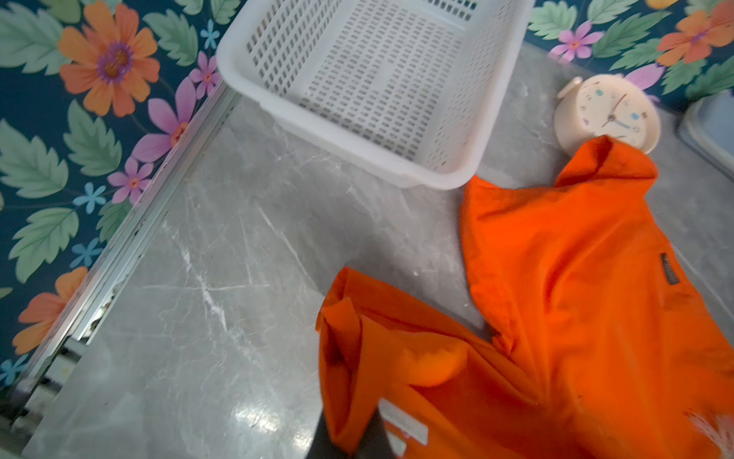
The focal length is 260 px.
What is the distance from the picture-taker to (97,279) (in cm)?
29.0

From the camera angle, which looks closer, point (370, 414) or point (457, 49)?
point (370, 414)

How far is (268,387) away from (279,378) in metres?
0.01

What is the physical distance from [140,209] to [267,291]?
18.3 cm

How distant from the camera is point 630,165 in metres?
0.31

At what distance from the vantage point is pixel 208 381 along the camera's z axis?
27.0 cm

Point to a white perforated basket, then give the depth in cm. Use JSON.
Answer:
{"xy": [377, 79], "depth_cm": 37.0}

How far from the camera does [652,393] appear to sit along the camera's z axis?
0.28 meters

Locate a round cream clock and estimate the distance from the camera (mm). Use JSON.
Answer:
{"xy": [608, 111], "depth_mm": 363}

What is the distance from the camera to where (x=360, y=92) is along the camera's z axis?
0.36 metres

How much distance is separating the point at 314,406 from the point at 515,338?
0.762 ft

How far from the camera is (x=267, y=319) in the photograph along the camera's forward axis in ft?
0.95

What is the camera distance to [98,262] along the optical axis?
0.30 m

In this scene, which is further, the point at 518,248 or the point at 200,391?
the point at 518,248

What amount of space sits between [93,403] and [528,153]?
0.59 metres

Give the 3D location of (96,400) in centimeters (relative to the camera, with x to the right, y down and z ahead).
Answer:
(-25.9, 15.9, 25.9)

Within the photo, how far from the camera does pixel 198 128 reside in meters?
0.34

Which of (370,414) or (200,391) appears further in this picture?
(200,391)

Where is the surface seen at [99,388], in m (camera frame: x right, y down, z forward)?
(-0.259, 0.150, 0.262)
